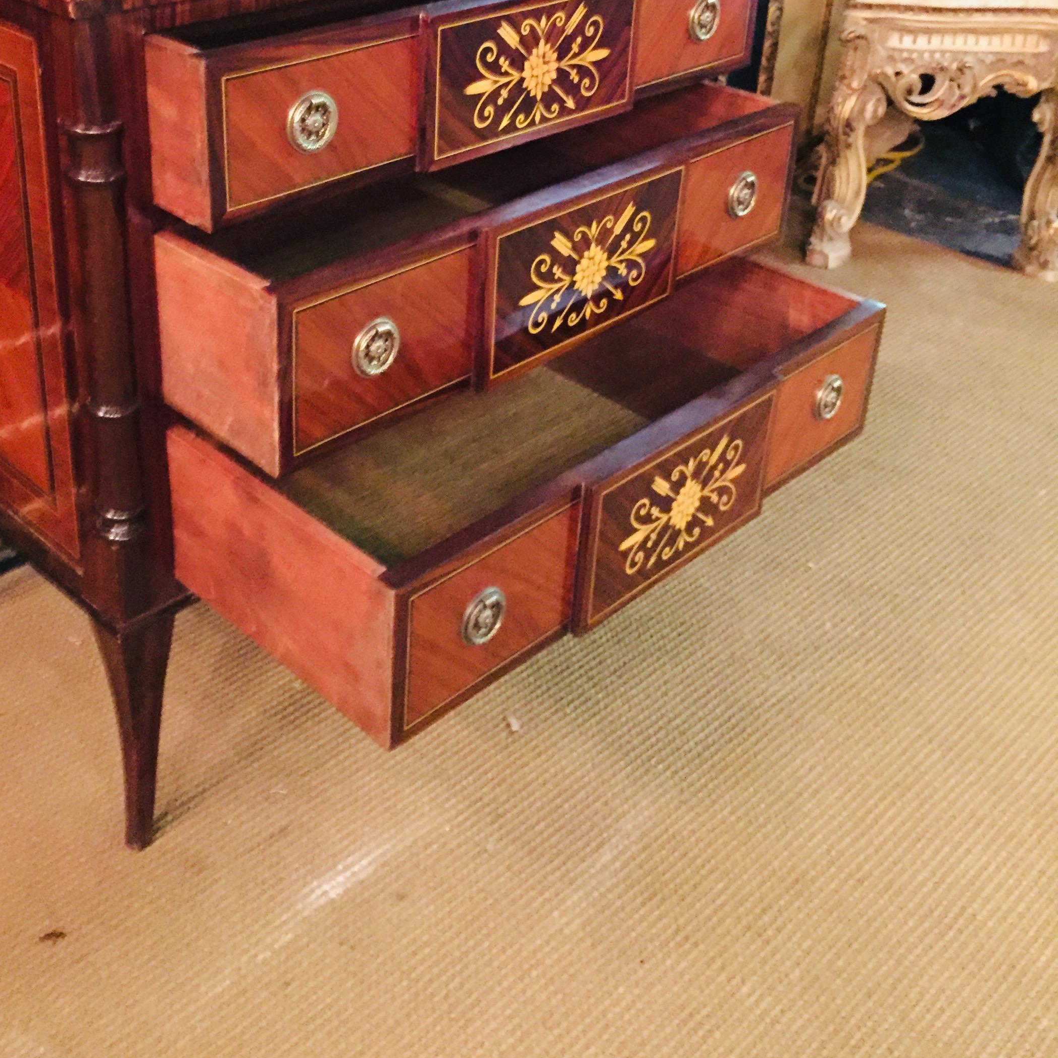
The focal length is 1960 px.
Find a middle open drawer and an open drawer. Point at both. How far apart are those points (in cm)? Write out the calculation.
Middle open drawer: pixel (458, 272), depth ≈ 181.7 cm
Open drawer: pixel (524, 498), depth ≈ 180.5 cm
Gap in the image plane ≈ 21.6 cm
Depth gap = 181.7 - 180.5 = 1.2 cm
Total distance = √(gap in the image plane² + depth gap²) = √(21.6² + 1.2²) = 21.6 cm
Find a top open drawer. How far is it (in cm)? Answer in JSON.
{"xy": [442, 78], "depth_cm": 179.9}
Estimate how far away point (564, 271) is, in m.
1.921
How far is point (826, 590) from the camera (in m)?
2.401
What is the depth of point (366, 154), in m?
1.775
